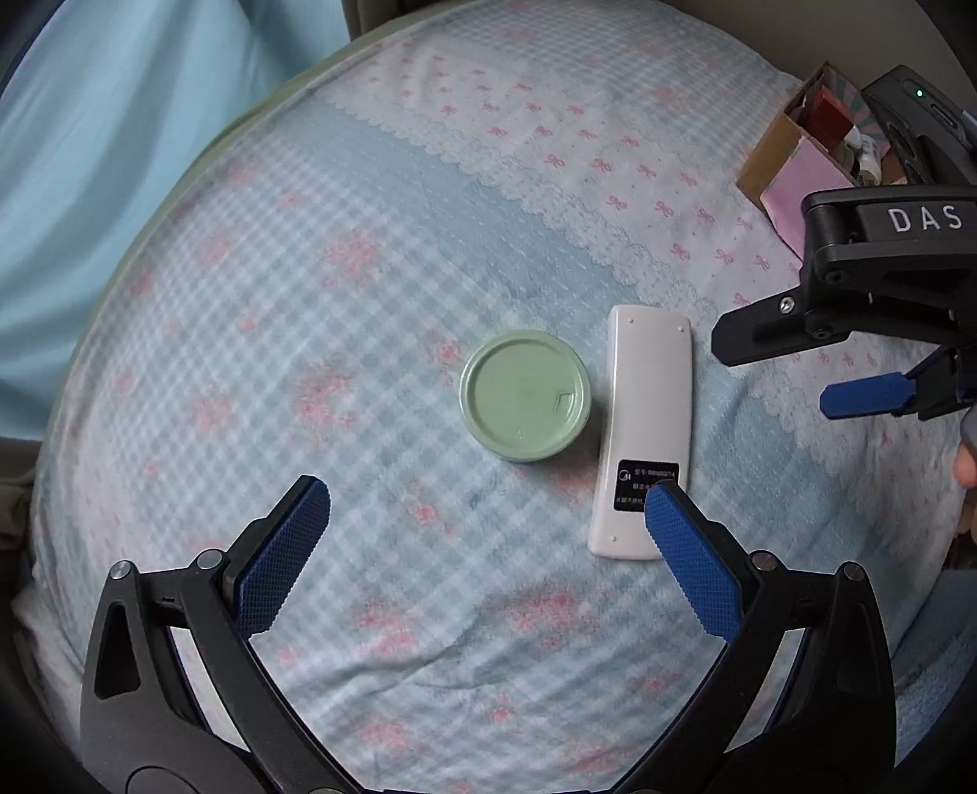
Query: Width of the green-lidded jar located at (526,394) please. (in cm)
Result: 6.9 cm
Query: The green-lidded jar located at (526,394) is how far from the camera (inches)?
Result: 7.6 in
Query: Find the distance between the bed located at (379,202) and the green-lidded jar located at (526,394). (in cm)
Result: 19.7 cm
